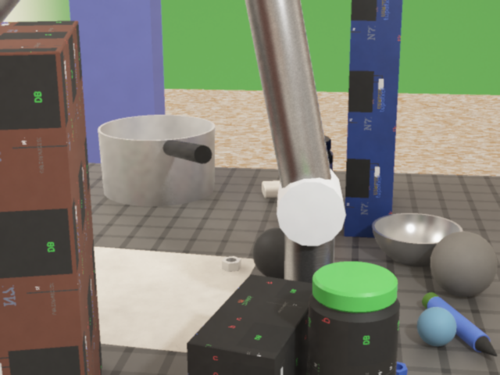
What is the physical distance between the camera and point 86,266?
543 millimetres

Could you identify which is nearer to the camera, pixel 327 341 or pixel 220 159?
pixel 327 341

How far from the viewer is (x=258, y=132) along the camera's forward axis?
164.18 inches

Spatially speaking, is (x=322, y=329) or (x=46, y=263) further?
(x=322, y=329)

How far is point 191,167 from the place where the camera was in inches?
43.14

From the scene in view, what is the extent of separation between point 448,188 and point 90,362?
75.9 cm

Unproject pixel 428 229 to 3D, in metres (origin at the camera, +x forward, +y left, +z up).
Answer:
(0.932, -0.213, -0.050)

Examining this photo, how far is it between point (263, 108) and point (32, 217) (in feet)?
14.289

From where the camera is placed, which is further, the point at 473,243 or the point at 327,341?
the point at 473,243

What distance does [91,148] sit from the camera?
2443mm

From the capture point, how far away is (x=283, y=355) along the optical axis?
0.561m

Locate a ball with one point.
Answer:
(437,326)

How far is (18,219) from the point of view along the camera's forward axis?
1.457ft

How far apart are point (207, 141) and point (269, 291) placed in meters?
0.498

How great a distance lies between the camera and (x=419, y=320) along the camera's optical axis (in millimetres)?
703

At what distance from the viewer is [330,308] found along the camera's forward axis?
553 millimetres

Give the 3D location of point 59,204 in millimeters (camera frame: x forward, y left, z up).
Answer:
(445, 108, -10)
